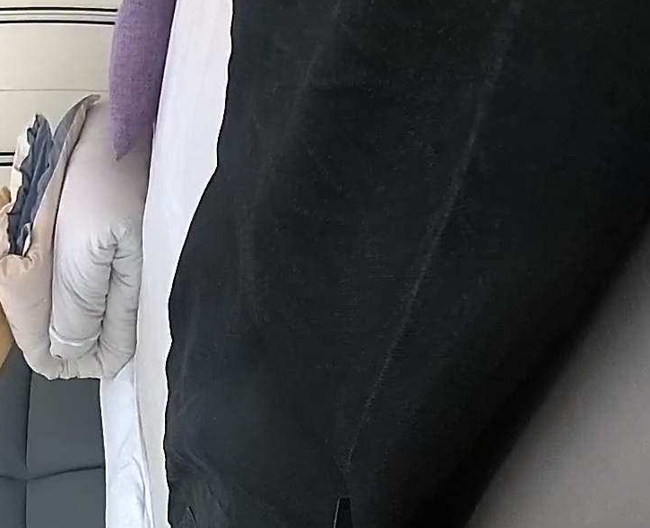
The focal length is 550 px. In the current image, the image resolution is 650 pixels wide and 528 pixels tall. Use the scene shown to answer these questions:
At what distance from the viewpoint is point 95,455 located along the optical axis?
2036 millimetres

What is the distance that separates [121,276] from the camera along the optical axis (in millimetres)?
1363

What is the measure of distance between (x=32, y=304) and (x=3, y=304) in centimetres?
11.2

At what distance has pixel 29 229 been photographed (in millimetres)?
1349

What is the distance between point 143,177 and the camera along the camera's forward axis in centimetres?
138.5

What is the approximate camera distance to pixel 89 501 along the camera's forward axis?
6.263 feet

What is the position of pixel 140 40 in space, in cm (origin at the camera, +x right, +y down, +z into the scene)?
(-41.5, -51.1, 114.7)

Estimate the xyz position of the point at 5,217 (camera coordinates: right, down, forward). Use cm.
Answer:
(-87.1, -16.9, 136.7)

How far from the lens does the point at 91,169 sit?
1359 millimetres

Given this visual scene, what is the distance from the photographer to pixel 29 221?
136.4 cm

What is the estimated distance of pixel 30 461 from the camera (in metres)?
1.963

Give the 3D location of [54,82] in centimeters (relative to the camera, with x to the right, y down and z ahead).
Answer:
(-134.8, -96.0, 248.7)

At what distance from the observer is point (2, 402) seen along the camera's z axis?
207.2 centimetres
